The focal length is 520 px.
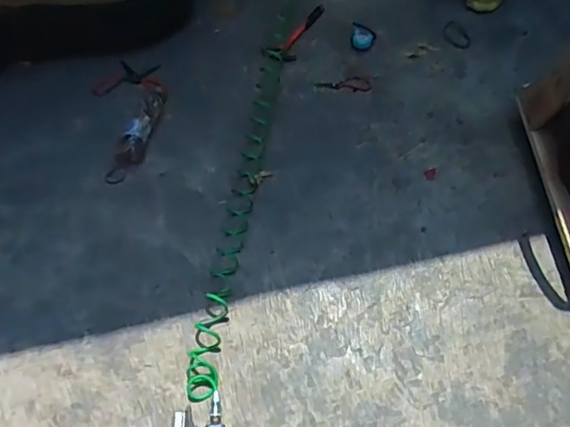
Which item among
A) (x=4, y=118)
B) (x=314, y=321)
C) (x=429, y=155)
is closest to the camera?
(x=314, y=321)

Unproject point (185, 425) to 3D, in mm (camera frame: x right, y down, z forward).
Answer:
(-204, 436, 1087)

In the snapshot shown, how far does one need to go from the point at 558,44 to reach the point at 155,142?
1.154 m

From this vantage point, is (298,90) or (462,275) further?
(298,90)

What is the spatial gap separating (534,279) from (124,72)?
1.226 meters

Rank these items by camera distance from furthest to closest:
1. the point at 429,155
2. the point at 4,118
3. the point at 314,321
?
the point at 4,118, the point at 429,155, the point at 314,321

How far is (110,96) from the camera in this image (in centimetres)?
150.5

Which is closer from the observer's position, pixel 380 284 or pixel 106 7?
pixel 380 284

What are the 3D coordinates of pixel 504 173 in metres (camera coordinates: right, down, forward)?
(0.572, -0.105, 1.328)

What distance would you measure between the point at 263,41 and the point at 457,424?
1.101 m

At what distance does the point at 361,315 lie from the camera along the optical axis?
1190 millimetres

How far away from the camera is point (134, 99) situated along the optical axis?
4.866 feet

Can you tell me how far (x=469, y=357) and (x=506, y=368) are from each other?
8.2 cm

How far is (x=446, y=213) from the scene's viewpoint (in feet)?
4.276

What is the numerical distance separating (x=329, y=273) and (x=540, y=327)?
508 mm

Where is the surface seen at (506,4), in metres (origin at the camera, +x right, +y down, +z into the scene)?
(0.693, -0.656, 1.597)

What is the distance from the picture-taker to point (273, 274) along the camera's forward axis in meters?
1.234

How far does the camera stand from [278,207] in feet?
4.286

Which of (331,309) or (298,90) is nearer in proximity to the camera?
(331,309)

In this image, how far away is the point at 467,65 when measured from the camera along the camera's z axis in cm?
149.3

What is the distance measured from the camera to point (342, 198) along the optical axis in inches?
52.70

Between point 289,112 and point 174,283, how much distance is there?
1.936 ft

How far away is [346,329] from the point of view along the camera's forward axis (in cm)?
117.8
